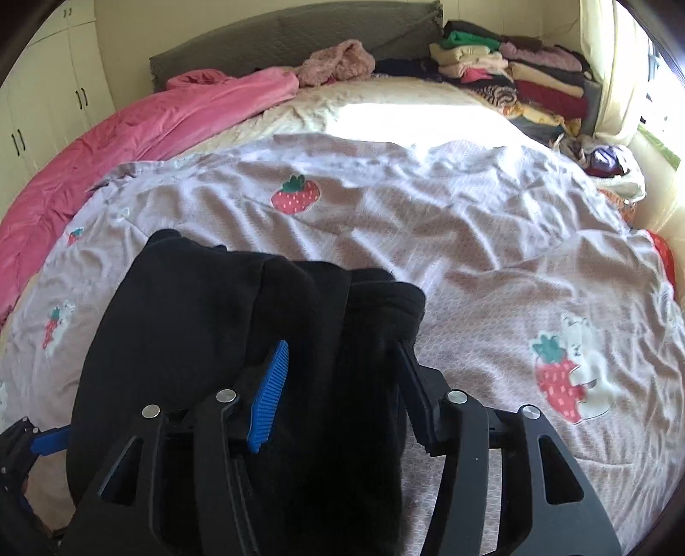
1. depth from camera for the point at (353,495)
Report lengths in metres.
0.085 m or so.
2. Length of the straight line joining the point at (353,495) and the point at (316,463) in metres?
It comes to 0.023 m.
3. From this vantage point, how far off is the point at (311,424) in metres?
Maybe 0.101 m.
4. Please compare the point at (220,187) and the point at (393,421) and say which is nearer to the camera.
That would be the point at (393,421).
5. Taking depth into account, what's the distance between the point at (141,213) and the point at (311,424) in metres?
It comes to 0.383 m.
